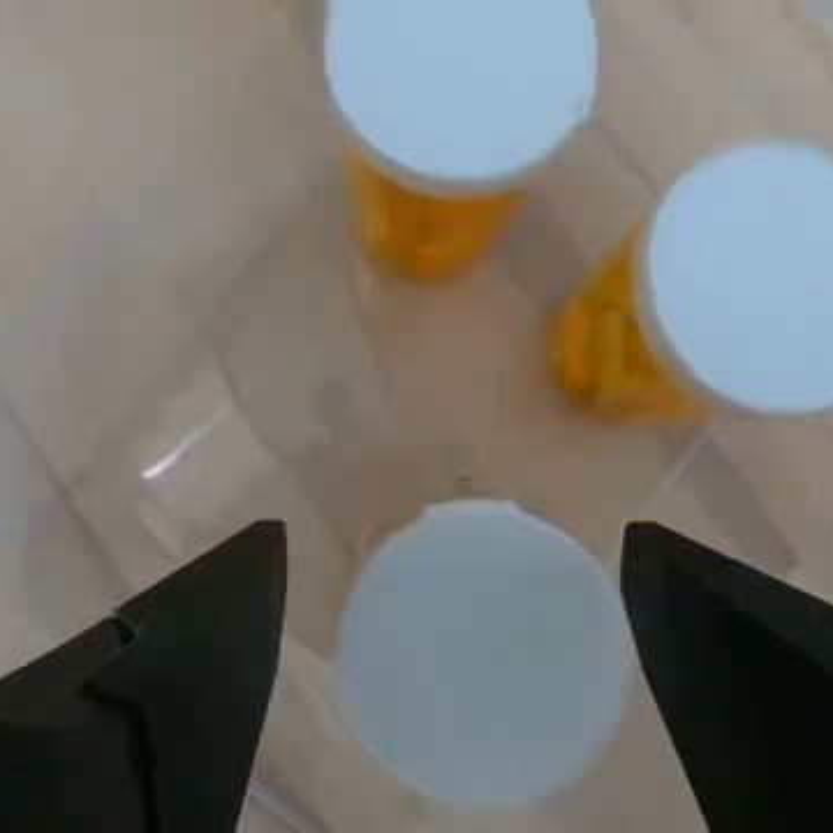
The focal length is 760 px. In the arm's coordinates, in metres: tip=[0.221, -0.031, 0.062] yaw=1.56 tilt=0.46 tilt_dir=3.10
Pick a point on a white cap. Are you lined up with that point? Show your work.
White cap: at (482, 655)
Where the gripper would land: (468, 548)
Gap right in the picture: about 0.002 m
Gap up in the picture: about -0.015 m
Picture right, in the arm's axes = (cos(yaw), sin(yaw)) = (cos(1.56), sin(1.56)) = (0.011, 1.000)
Picture up, in the arm's axes = (-sin(yaw), cos(yaw)) = (-1.000, 0.011)
Move = gap right * picture right + gap up * picture up = 0.002 * (0.011, 1.000) + (-0.015) * (-1.000, 0.011) = (0.015, 0.002) m
Target = tip + move = (0.221, -0.031) + (0.015, 0.002) = (0.236, -0.029) m
Distance to move = sqrt(0.015^2 + 0.002^2) = 0.015 m
Lined up (within 0.02 m)? 0.015 < 0.02, so yes
